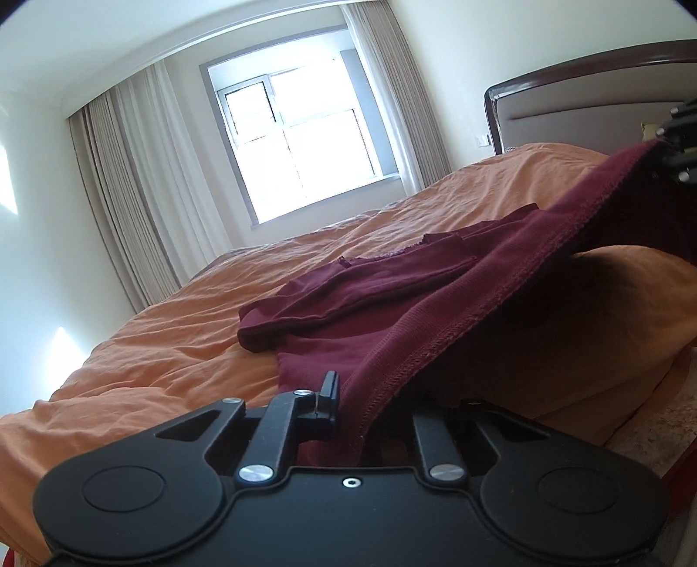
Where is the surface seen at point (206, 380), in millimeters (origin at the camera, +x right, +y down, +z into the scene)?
(-180, 96, 365)

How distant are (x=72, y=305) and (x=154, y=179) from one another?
4.318ft

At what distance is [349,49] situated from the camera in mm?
2845

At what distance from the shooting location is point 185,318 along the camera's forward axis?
638 millimetres

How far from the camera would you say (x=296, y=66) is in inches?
115.88

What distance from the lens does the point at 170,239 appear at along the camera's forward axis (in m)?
2.53

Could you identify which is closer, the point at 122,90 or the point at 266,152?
the point at 122,90

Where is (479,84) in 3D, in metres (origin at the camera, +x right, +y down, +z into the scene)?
(0.916, -1.574, 1.861)

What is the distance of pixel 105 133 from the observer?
2.02 m

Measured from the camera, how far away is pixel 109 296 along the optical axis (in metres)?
2.19

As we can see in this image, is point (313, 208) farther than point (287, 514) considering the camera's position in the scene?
Yes

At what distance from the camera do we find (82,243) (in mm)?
1955

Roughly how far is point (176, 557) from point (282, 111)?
383.7cm

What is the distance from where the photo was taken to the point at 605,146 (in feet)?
3.30

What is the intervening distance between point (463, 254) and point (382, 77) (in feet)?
9.23

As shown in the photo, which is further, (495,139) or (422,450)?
(495,139)

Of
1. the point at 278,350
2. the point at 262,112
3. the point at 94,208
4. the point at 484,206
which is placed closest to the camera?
the point at 278,350

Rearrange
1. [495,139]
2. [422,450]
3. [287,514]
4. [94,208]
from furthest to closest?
[94,208] → [495,139] → [422,450] → [287,514]

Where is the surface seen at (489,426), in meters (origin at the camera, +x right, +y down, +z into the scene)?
(0.036, 0.033, 0.077)

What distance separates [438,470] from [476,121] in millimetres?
2704

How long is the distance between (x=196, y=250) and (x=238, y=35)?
208.4 centimetres

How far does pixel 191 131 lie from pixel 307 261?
251.5 centimetres

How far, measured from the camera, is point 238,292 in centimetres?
67.7
